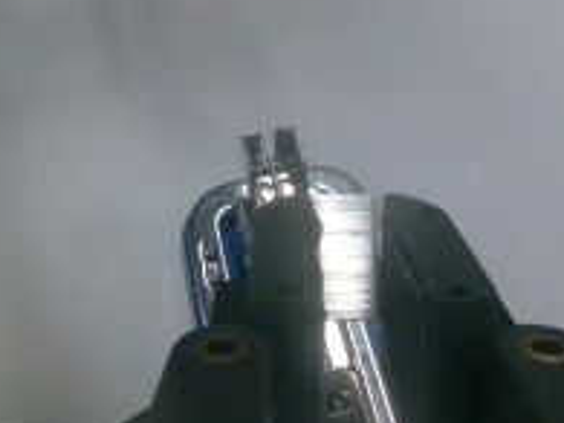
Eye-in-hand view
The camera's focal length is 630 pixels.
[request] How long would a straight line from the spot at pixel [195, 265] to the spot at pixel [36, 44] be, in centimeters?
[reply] 13.5 centimeters
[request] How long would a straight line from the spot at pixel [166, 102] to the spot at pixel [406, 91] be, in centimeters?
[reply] 8.9 centimeters
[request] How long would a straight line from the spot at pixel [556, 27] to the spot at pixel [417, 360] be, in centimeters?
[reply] 21.7 centimeters
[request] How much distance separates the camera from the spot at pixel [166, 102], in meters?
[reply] 0.233 meters
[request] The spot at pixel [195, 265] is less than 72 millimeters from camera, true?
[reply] nope
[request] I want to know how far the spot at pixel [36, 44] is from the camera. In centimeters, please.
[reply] 25.3 centimeters
